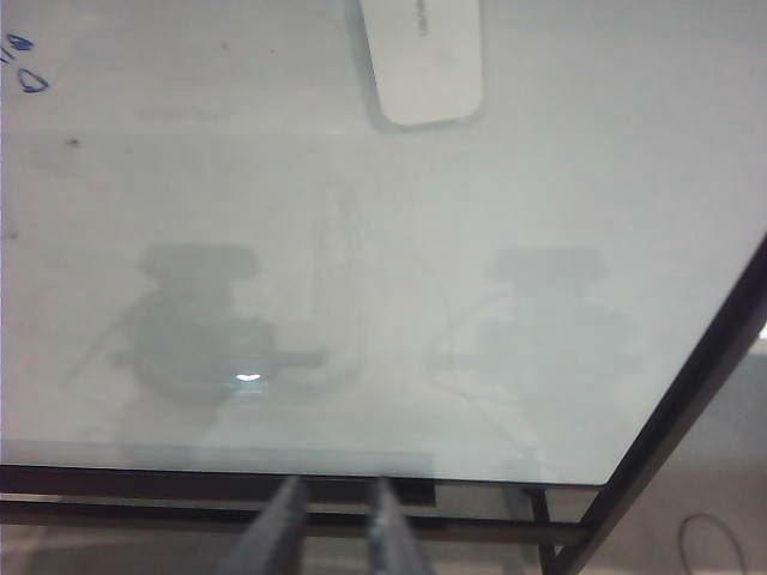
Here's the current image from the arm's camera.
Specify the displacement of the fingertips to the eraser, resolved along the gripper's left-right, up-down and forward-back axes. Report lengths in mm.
24mm to the right / 24mm up / 293mm forward.
